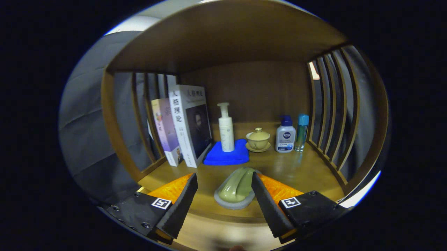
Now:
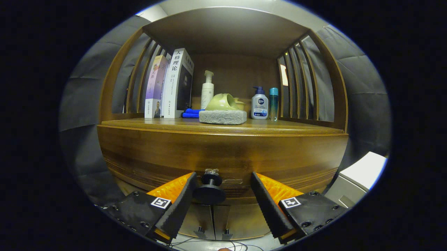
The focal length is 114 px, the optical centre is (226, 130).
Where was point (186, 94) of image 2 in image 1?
[204, 130]
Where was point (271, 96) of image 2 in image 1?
[300, 126]
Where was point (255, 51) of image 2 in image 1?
[276, 56]
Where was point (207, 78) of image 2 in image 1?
[222, 111]
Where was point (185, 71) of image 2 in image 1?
[193, 110]
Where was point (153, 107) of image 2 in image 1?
[174, 156]
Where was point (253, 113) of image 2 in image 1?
[277, 147]
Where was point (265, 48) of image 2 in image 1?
[289, 53]
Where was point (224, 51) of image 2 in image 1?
[236, 60]
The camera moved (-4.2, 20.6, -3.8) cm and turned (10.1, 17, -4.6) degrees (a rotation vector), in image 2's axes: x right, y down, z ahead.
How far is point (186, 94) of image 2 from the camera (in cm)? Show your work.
Same point in image 1: (204, 130)
Lens distortion: too large to triangulate
Estimated depth: about 38.1 cm
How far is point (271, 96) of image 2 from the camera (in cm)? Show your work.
Same point in image 1: (300, 126)
Lens distortion: too large to triangulate
Estimated depth: about 39.2 cm
